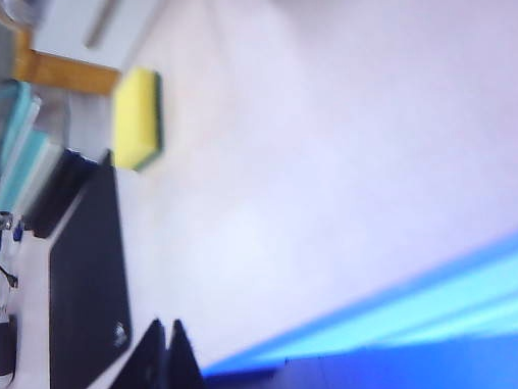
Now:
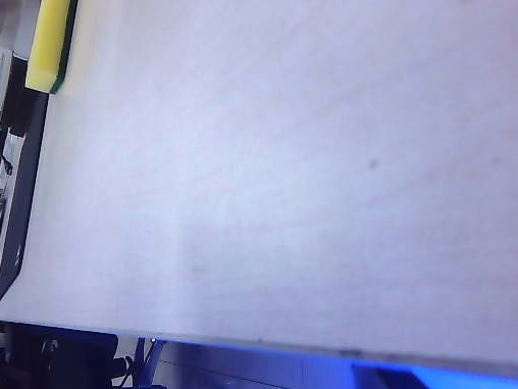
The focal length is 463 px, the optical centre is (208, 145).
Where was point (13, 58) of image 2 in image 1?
[65, 152]
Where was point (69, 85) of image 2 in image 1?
[185, 150]
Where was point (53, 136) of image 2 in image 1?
[160, 202]
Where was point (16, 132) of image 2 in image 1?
[43, 233]
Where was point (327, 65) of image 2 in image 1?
out of view
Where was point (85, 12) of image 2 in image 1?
[191, 88]
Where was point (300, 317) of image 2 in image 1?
out of view
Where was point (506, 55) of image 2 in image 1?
out of view
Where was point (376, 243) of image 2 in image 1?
out of view
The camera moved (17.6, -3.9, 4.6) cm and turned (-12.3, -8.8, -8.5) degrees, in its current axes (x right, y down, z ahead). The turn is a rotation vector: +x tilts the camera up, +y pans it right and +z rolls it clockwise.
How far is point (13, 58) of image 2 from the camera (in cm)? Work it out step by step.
Same point in image 1: (65, 152)
Lens distortion: small
Without the rotation = (65, 152) rotated by (12.3, 8.8, 8.5) degrees = (145, 37)
Disparity in x = 145 - 13 = 132 px
Pixels from centre = 145 - 208 = -63 px
Depth = (focal length * move right - pixels from centre * move ahead) / disparity = (463 * 17.6 - (-63) * 4.6) / 132 = (8148.8 - (-289.8)) / 132 = 8438.6 / 132 = 63.9 cm
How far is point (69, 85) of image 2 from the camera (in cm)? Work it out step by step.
Same point in image 1: (185, 150)
Lens distortion: small
Without the rotation = (185, 150) rotated by (12.3, 8.8, 8.5) degrees = (264, 51)
Disparity in x = 264 - 69 = 195 px
Pixels from centre = 264 - 208 = 56 px
Depth = (focal length * move right - pixels from centre * move ahead) / disparity = (463 * 17.6 - 56 * 4.6) / 195 = (8148.8 - 257.6) / 195 = 7891.2 / 195 = 40.5 cm
